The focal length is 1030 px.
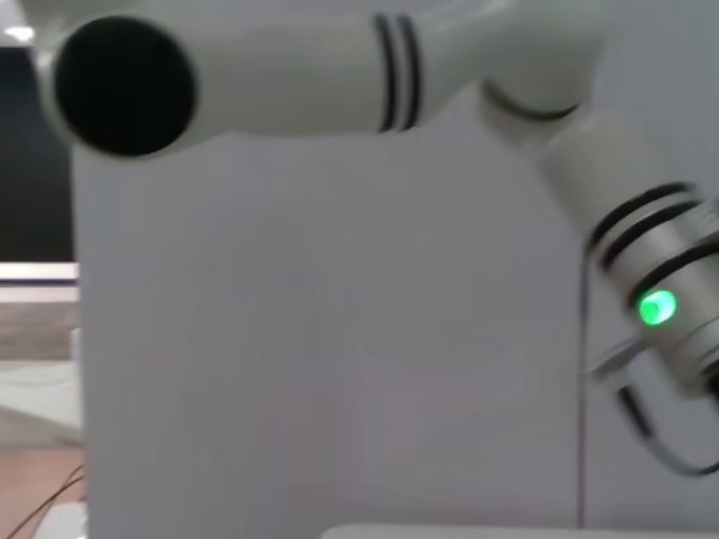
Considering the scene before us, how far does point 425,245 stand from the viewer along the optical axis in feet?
2.49

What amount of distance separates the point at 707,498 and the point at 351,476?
265 mm

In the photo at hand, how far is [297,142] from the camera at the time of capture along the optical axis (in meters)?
0.76

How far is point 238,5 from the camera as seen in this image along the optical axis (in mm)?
750

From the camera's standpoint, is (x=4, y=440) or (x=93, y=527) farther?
(x=4, y=440)

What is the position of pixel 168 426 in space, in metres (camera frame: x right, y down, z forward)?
(-0.142, 0.117, 0.779)

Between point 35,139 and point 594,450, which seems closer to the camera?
point 594,450

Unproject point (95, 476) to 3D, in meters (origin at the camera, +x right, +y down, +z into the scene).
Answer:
(-0.197, 0.155, 0.787)

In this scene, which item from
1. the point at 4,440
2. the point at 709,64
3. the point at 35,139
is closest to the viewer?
the point at 709,64

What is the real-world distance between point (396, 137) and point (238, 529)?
31.5 cm

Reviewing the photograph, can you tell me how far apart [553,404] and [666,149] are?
0.20 meters

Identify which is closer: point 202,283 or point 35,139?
point 202,283

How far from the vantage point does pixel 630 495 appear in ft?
2.52

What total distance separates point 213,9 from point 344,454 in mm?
340

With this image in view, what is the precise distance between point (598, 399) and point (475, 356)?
9.7 cm

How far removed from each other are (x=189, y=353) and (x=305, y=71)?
1.184ft

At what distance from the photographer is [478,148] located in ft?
2.46

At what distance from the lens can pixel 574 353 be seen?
2.501 feet

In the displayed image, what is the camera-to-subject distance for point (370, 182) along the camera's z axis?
75.7cm

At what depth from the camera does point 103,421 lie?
782 mm

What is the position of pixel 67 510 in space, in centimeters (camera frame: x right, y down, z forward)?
(-52.6, 43.6, 190.5)

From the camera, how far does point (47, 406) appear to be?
111.2 centimetres

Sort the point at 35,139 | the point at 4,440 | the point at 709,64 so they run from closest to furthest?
the point at 709,64 → the point at 4,440 → the point at 35,139
